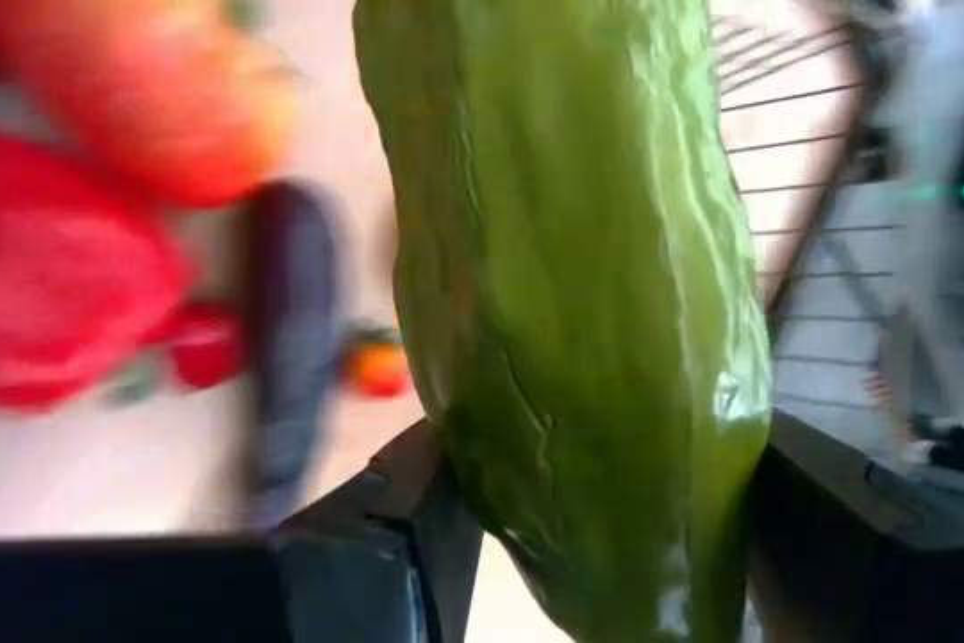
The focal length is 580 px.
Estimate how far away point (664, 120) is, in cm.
6.6
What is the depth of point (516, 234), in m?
0.066
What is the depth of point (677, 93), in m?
0.068
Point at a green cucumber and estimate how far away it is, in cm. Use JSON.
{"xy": [554, 268], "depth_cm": 6.6}
